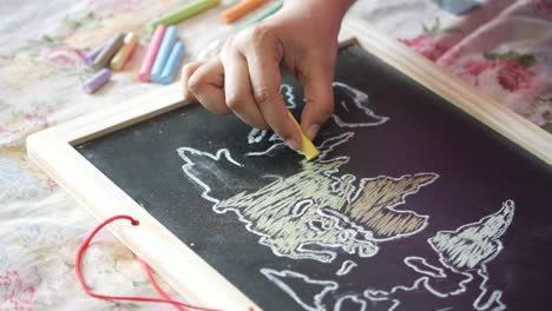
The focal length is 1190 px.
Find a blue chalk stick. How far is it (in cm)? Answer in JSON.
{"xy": [164, 53], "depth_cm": 118.8}
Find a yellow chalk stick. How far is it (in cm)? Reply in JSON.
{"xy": [306, 143], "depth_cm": 102.6}
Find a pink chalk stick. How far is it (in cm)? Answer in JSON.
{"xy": [151, 53], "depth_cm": 119.1}
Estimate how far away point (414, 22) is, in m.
1.243
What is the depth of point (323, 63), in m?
1.056
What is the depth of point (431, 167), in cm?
100.4
